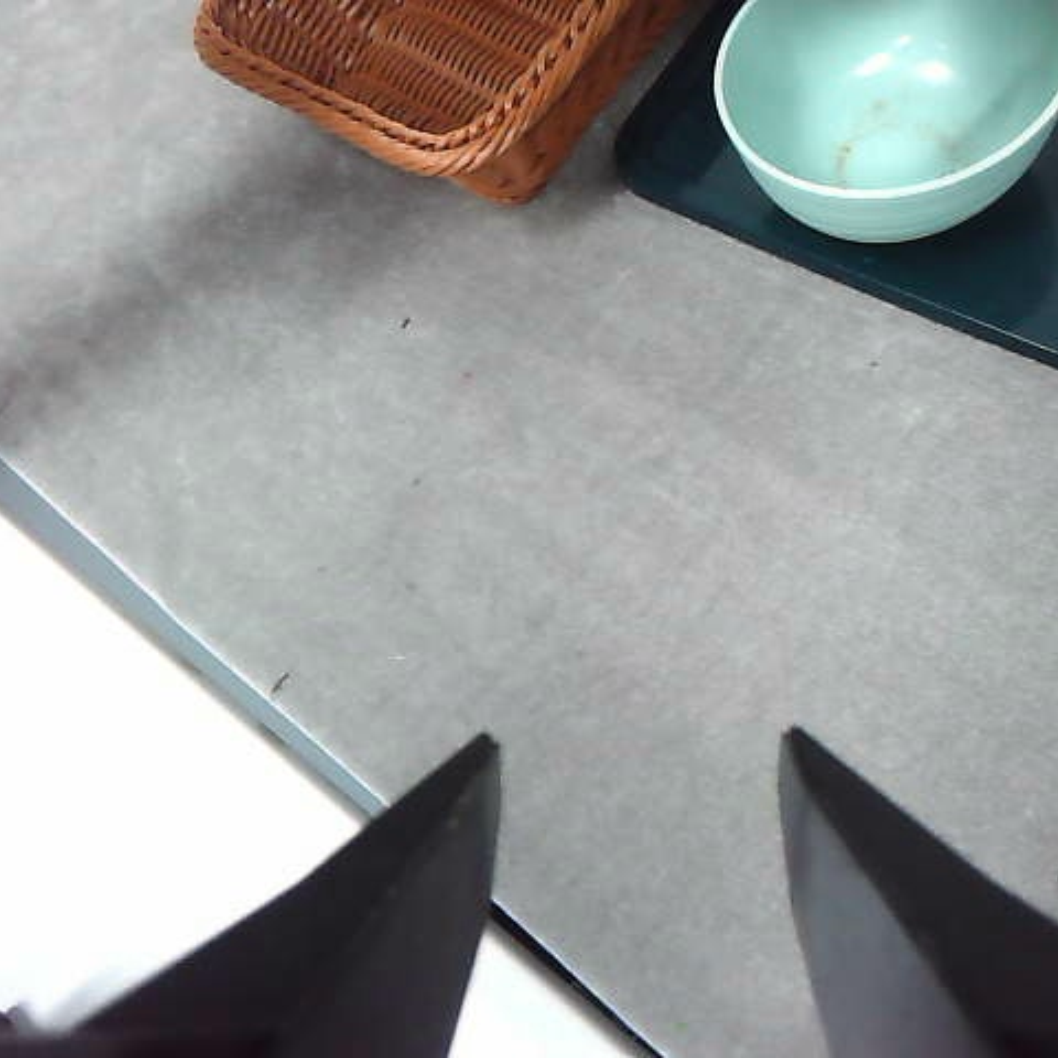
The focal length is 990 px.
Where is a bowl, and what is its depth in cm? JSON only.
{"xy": [884, 120], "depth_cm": 38.6}
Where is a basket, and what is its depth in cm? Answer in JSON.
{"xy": [516, 104], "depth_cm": 37.1}
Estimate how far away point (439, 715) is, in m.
0.353
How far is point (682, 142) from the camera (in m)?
0.421
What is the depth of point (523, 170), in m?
0.409
